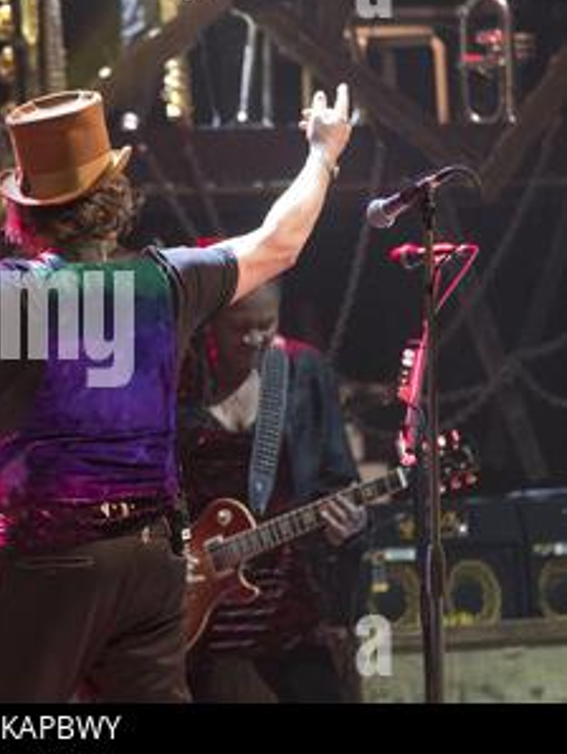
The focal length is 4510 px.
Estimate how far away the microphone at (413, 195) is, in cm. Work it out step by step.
Edge pixels: (367, 219), (472, 170)
Actual span across the view ≈ 33.7 cm
Apparent span = √((472 − 367)² + (219 − 170)²) = 116 px
Distance from the camera = focal length × actual span ÷ apparent span = 4510 × 33.7 ÷ 116 = 1310.2 cm
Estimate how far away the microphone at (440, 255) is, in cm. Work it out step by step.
Edge pixels: (389, 255), (478, 251)
Actual span across the view ≈ 26.7 cm
Apparent span = √((478 − 389)² + (255 − 251)²) = 89 px
Distance from the camera = focal length × actual span ÷ apparent span = 4510 × 26.7 ÷ 89 = 1353.0 cm
